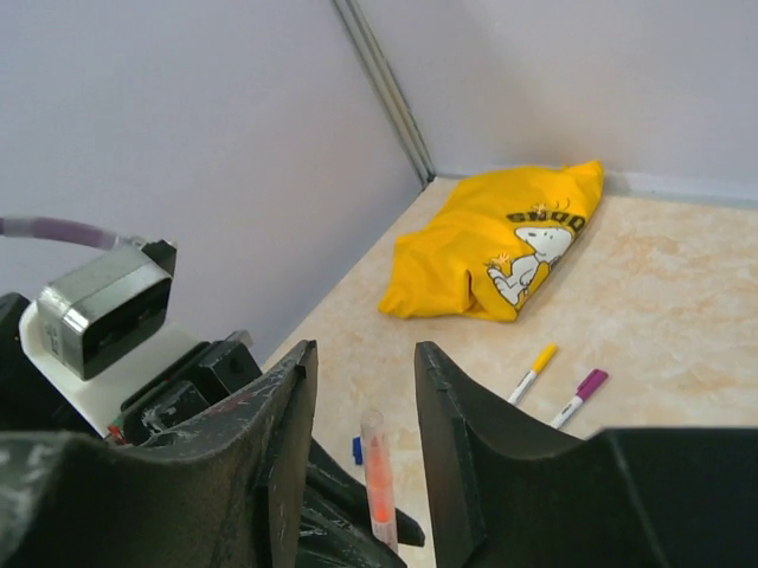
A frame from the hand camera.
### The gripper won't move. Which way, right or left in this image, does the yellow-capped pen at 533,370 have to travel to get in line with it?
left

### Which lateral side of the fingertips, as seen in the photo, is the purple-capped pen at 577,397 on?
right

